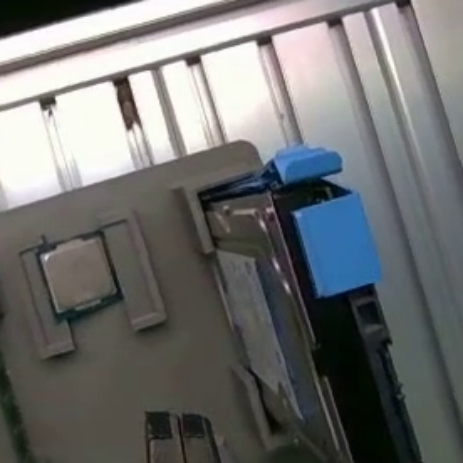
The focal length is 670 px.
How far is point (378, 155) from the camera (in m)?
0.351
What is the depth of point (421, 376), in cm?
34.6
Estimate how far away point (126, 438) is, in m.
0.331
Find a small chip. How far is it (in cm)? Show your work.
Pixel: (79, 279)
Edges: (68, 240), (89, 309)
Apparent size = √((89 − 68)² + (309 − 240)²) = 72 px
Physical size ≈ 3.5 cm
Depth = focal length × physical size ÷ apparent size = 670 × 3.5 ÷ 72 = 32.6 cm
